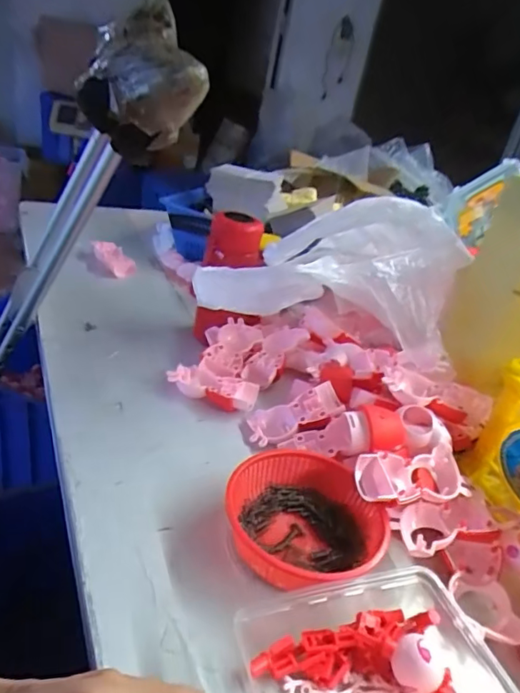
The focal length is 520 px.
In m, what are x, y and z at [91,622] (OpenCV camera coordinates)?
(-0.121, 0.197, 0.373)

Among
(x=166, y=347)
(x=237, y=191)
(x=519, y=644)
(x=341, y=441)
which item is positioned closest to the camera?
(x=519, y=644)

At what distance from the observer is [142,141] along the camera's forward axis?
524 millimetres

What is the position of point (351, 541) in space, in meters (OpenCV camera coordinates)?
(0.080, 0.170, 0.455)

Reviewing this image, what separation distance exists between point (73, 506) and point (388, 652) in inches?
10.84

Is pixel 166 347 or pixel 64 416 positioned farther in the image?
pixel 166 347

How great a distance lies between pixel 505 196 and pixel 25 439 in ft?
3.54

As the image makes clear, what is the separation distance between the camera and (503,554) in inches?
17.92

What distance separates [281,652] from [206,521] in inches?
5.28

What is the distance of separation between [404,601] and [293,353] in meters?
0.37

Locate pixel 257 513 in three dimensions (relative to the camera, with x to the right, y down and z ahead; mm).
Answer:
(-2, 150, 468)

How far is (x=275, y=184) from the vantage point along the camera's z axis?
96.9 cm

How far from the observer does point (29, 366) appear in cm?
161.2

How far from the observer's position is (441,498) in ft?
1.54

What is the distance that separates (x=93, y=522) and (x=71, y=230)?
1.380ft

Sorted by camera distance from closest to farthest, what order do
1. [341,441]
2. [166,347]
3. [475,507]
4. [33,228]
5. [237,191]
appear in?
1. [475,507]
2. [341,441]
3. [166,347]
4. [237,191]
5. [33,228]

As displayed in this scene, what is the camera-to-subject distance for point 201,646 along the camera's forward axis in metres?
0.37

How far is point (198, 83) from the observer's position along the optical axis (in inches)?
18.14

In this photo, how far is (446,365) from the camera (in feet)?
1.96

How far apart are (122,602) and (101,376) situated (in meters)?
0.31

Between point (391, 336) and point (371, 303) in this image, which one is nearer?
point (371, 303)

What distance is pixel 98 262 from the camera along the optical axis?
91.8 centimetres

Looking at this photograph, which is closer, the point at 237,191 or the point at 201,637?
the point at 201,637
